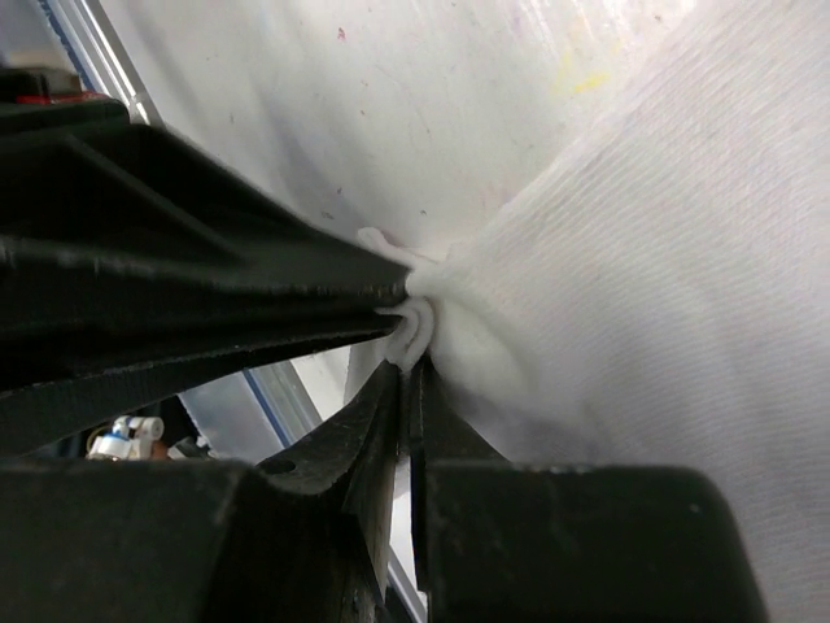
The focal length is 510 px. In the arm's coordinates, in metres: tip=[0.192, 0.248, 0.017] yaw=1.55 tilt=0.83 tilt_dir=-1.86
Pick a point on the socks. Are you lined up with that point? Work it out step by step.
Socks: at (649, 260)
Spot straight below the gripper: (423, 361)
Offset right in the picture ~ 0.054 m
Offset up in the picture ~ 0.061 m
Picture right, in the arm's axes = (cos(yaw), sin(yaw)) = (cos(1.55), sin(1.55)) = (0.021, 1.000)
Picture up, in the arm's axes = (-sin(yaw), cos(yaw)) = (-1.000, 0.021)
Move = offset right * picture right + offset up * picture up = 0.054 * (0.021, 1.000) + 0.061 * (-1.000, 0.021) = (-0.060, 0.055) m
Goal = tip + move = (0.192, 0.248) + (-0.060, 0.055) = (0.132, 0.303) m
Length of the move = sqrt((-0.060)**2 + 0.055**2) = 0.081 m
Lined up (within 0.02 m)? 0.081 >= 0.02, so no
